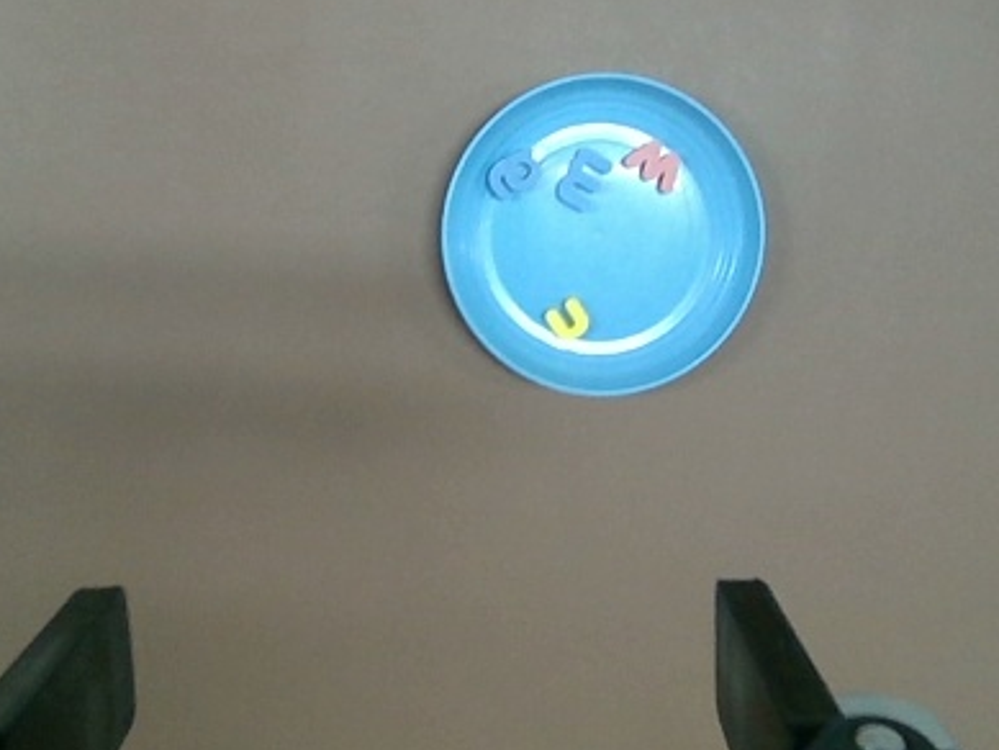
Question: How wide must the gripper open to fit around the blue plate @ (602, 224)? Reply in plain English.
Answer: 197mm, roughly.

Question: distance camera the blue plate @ (602, 224)
Reply in plain English.
Answer: Its depth is about 625mm.

